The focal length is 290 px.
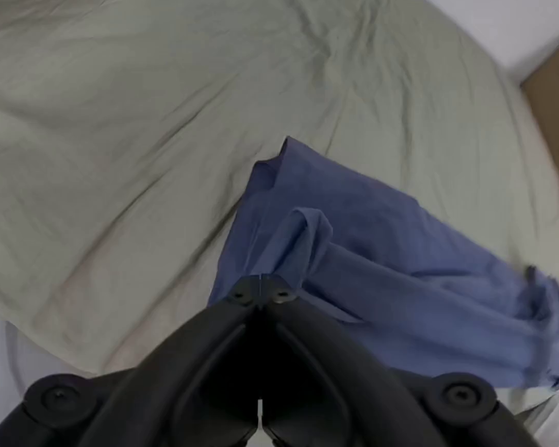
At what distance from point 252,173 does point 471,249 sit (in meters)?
0.263

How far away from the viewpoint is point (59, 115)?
6.43 inches

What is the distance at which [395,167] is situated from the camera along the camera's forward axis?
0.978 feet

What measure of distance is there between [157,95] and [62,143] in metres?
0.087

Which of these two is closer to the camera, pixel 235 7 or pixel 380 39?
pixel 235 7

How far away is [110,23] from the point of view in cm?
20.6

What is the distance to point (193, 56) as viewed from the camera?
23.5 centimetres

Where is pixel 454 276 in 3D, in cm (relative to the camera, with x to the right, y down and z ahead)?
(17.8, 6.3, 27.1)

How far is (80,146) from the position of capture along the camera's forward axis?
0.166 m

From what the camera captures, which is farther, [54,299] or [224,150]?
[224,150]

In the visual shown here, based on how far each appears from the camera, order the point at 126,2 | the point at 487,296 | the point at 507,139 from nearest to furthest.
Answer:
the point at 126,2 < the point at 487,296 < the point at 507,139

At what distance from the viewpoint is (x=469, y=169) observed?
376 millimetres

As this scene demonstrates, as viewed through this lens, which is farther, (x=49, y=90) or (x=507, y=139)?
(x=507, y=139)

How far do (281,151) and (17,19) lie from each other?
0.302m

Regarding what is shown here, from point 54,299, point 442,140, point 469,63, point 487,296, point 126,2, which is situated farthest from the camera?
point 469,63

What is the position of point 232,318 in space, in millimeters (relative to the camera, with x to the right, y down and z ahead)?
(-14, 29, 86)

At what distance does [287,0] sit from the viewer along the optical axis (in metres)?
0.339

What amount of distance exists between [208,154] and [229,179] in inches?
0.99

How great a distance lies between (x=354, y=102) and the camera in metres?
0.306

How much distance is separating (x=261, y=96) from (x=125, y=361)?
238 millimetres

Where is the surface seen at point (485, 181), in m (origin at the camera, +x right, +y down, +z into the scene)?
(0.324, -0.048, 0.389)

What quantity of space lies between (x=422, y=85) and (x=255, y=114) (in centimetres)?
32.8

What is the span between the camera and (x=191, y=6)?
0.257 m
